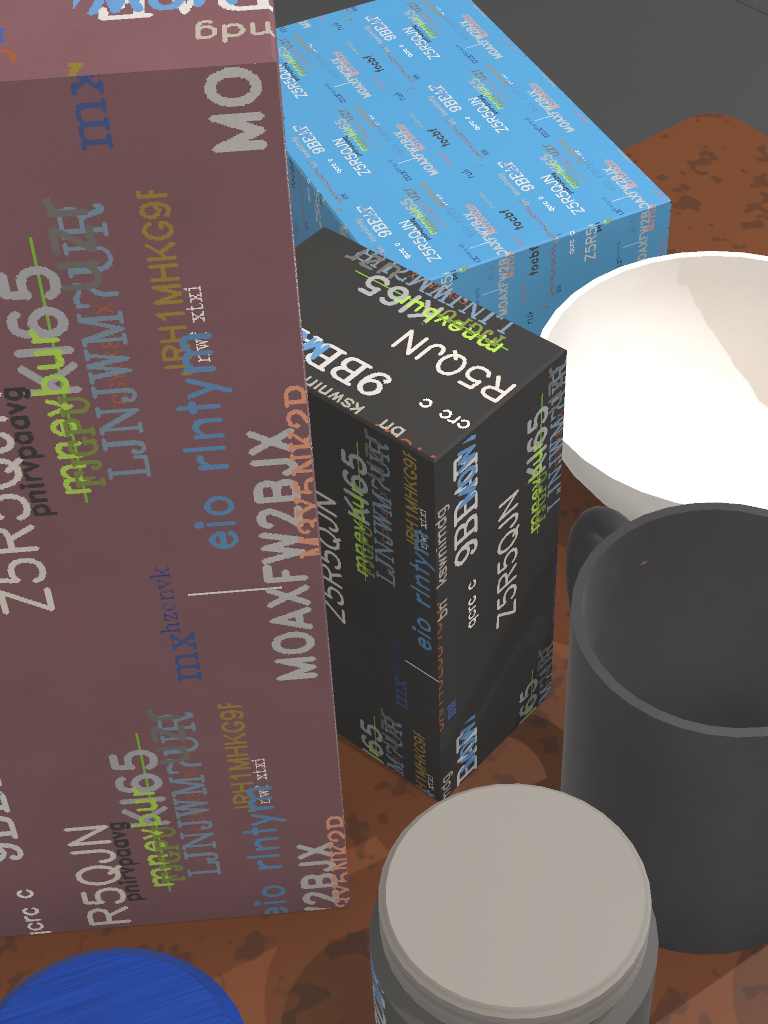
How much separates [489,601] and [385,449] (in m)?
0.078

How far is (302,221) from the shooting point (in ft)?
2.556

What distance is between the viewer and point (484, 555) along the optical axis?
0.544m

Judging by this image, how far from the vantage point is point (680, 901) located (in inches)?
21.49

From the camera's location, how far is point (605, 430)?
2.340 ft

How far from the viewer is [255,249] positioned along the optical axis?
39.4cm

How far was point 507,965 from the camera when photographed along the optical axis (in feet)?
1.469

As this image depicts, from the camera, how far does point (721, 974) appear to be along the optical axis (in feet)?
1.836

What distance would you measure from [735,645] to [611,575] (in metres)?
0.063

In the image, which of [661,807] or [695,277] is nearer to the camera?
[661,807]

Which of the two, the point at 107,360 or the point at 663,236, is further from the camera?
the point at 663,236

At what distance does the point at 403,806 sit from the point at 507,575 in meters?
0.093

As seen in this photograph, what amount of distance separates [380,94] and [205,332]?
41.2cm

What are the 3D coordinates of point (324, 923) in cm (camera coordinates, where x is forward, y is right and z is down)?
(57.7, -1.9, 12.8)

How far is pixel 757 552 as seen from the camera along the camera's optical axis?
0.553 meters

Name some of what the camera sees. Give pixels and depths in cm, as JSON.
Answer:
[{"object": "mug", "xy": [689, 662], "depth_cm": 59.5}]

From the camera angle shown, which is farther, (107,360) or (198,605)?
(198,605)

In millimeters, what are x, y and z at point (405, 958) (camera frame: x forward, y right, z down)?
(451, 5, 109)
